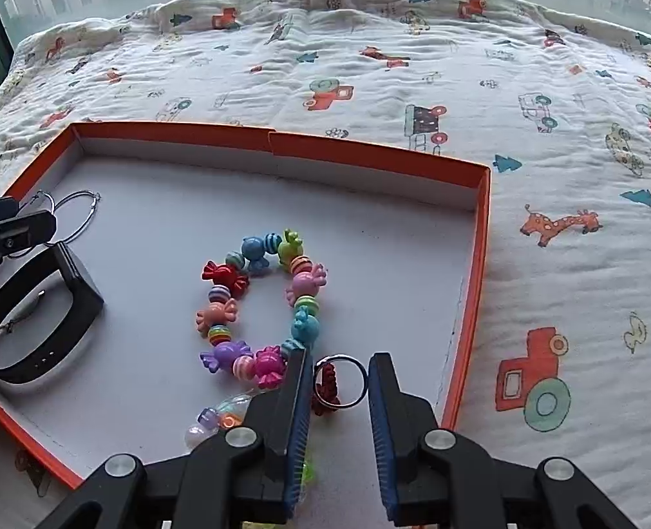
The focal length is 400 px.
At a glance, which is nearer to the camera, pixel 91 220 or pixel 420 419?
pixel 420 419

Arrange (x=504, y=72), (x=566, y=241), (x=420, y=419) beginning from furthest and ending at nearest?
(x=504, y=72) > (x=566, y=241) > (x=420, y=419)

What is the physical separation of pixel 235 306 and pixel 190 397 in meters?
0.044

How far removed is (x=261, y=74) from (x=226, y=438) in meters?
0.300

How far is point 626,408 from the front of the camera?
12.4 cm

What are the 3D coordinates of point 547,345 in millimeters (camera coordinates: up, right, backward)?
(-35, 95, -149)

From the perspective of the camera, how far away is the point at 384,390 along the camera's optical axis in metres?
0.101

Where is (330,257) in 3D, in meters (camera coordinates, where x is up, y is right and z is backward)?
(0.003, 0.002, -0.187)

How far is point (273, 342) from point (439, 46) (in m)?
0.303

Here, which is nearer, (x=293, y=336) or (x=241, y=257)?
(x=293, y=336)

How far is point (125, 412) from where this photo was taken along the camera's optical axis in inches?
5.84

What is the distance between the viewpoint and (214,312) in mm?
164

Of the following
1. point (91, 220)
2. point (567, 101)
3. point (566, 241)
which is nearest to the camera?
point (566, 241)

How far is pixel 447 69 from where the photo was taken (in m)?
0.288

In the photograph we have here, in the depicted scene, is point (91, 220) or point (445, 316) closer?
point (445, 316)

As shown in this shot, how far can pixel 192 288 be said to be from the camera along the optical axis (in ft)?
0.604

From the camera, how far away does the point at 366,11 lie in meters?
0.352

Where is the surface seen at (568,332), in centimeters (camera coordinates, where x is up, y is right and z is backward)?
(-3.1, 10.8, -15.0)

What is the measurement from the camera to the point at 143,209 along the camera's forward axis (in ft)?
0.731

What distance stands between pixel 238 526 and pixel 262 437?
0.022 m

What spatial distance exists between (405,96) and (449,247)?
141mm

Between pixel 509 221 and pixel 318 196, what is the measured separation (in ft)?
0.338

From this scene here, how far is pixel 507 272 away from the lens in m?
0.174
